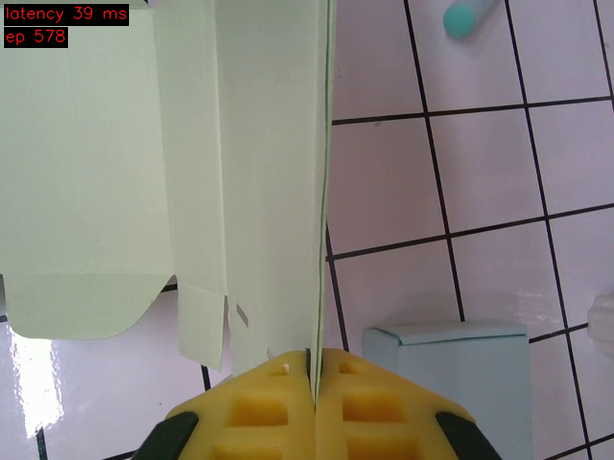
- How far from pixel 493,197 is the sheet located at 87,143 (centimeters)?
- 30 cm
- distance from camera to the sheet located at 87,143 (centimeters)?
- 19 cm
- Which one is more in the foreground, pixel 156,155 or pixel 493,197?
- Pixel 156,155
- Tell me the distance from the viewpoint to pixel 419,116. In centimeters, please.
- 30 cm
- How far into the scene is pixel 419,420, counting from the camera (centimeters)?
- 6 cm
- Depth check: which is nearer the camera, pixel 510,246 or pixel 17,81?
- Pixel 17,81
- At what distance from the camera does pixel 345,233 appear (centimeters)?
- 28 cm
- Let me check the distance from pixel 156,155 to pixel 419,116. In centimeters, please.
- 21 cm
